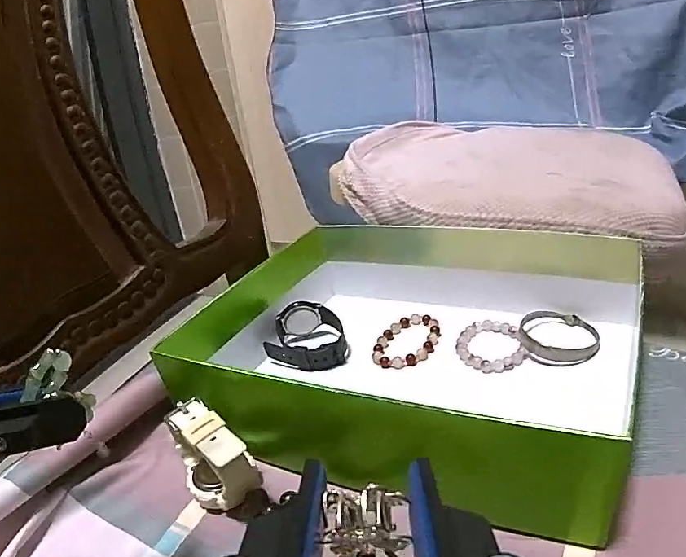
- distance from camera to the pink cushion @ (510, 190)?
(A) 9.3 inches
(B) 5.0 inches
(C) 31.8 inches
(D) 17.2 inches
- (D) 17.2 inches
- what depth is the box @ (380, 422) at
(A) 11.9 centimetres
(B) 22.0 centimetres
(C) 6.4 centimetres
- (B) 22.0 centimetres
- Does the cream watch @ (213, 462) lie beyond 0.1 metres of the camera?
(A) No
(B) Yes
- (B) Yes
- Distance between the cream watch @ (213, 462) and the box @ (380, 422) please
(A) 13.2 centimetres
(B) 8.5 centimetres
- (B) 8.5 centimetres
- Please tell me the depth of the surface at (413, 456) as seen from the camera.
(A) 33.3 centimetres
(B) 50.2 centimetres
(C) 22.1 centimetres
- (C) 22.1 centimetres
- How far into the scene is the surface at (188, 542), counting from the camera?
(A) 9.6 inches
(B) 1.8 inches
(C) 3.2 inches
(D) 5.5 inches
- (A) 9.6 inches
